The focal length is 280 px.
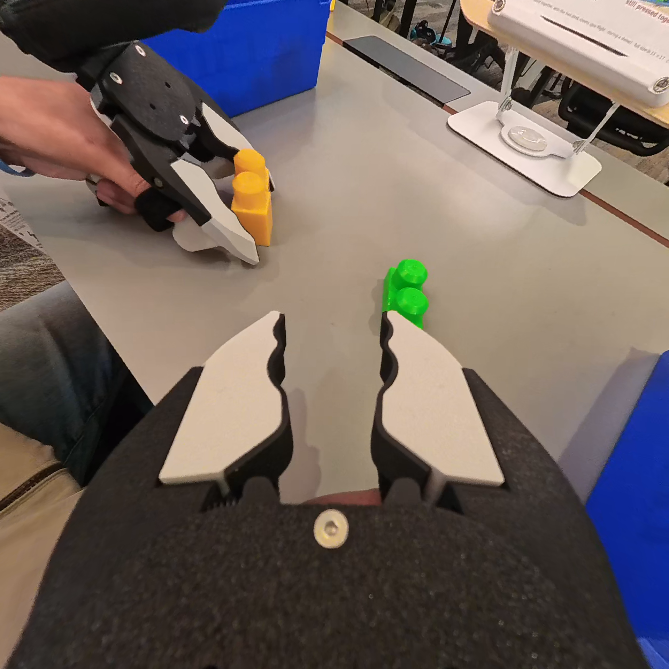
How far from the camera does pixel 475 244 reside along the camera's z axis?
12.84 inches

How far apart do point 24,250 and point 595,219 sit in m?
1.644

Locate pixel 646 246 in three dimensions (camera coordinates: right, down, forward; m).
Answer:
(0.415, -0.116, 0.373)

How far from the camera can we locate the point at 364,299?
0.266 metres

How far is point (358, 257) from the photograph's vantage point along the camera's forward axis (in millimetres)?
290

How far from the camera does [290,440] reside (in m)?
0.075

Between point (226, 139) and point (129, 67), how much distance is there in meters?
0.076

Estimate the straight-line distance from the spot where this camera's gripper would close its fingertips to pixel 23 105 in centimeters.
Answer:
24.4

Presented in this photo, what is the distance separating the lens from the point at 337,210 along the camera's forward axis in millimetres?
319

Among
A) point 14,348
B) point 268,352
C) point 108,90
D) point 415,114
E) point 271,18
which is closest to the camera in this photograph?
point 268,352

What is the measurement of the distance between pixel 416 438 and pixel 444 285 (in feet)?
0.824

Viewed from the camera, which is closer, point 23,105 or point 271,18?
point 23,105

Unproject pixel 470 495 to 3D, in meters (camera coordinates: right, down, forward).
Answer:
(0.028, 0.033, 0.058)

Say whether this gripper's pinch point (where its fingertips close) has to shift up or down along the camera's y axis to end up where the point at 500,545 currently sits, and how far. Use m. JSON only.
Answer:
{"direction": "down", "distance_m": 0.045}

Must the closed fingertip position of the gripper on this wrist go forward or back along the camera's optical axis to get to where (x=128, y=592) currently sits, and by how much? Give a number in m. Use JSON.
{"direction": "back", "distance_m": 0.102}

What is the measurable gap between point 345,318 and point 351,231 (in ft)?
0.365

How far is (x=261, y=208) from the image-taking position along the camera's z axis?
248mm

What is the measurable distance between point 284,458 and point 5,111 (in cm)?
28.2

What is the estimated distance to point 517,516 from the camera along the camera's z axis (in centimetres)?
5.5

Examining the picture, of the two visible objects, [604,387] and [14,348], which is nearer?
[604,387]

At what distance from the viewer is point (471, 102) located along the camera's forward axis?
50.7 cm

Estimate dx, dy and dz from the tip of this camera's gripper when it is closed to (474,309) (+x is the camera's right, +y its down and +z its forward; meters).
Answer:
(0.139, -0.015, 0.135)

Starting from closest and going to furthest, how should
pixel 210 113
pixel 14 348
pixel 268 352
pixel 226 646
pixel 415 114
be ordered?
pixel 226 646 → pixel 268 352 → pixel 210 113 → pixel 14 348 → pixel 415 114

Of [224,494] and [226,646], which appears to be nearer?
[226,646]

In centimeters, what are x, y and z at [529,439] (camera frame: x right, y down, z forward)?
(4.8, 2.6, 6.9)

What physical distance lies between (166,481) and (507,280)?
34.5cm

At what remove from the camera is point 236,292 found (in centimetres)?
24.9
